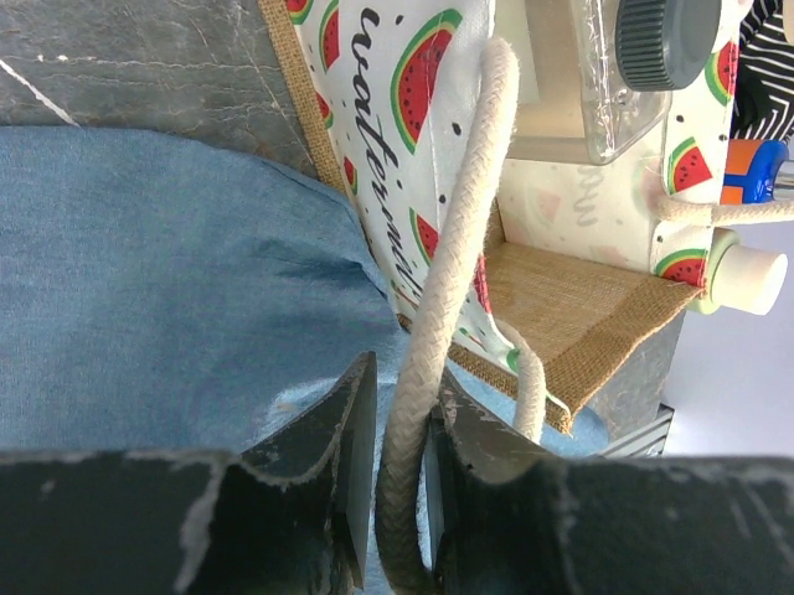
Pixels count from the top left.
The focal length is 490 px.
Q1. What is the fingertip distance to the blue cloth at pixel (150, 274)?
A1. The gap is 5.4 inches.

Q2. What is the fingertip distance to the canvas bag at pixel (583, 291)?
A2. The gap is 7.2 inches.

